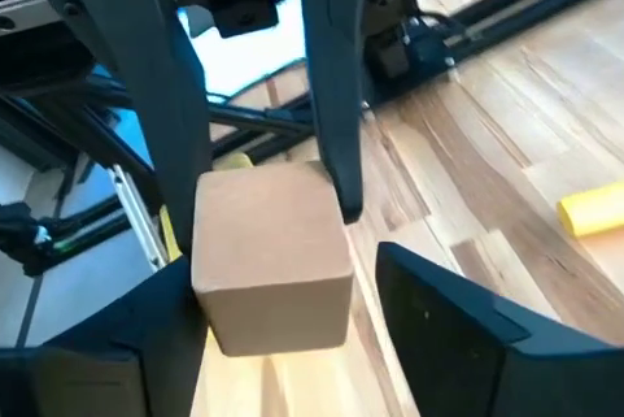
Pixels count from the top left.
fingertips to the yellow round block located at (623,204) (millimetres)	339
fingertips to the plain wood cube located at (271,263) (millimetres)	25
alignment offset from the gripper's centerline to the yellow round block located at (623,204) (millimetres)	right by 267, then down by 68
